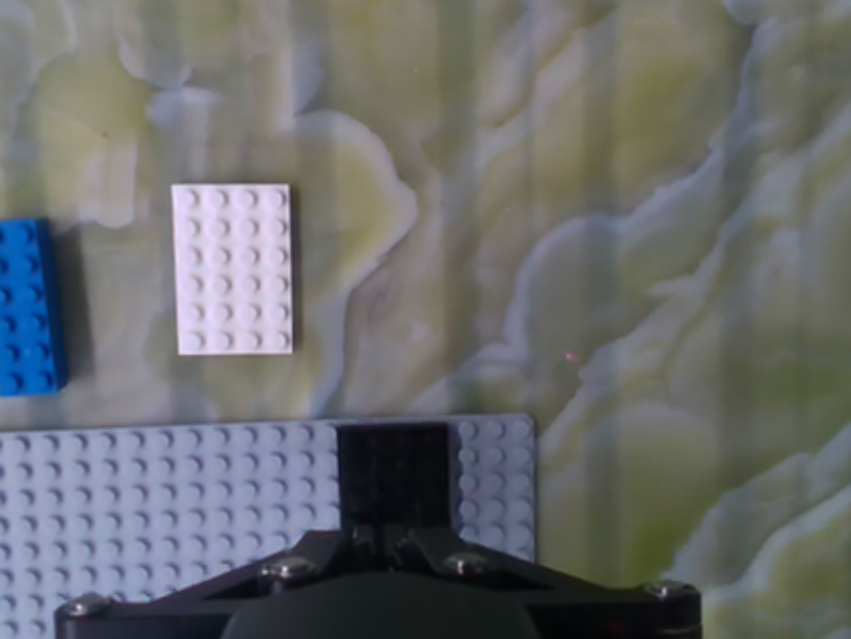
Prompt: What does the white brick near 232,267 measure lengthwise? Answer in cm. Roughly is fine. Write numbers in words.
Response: five centimetres

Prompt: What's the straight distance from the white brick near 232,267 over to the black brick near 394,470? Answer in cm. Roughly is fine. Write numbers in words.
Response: seven centimetres

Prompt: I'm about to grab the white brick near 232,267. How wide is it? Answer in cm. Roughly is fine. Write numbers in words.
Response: three centimetres

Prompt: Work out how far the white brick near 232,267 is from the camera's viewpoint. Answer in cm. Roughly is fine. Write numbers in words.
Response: twenty-five centimetres

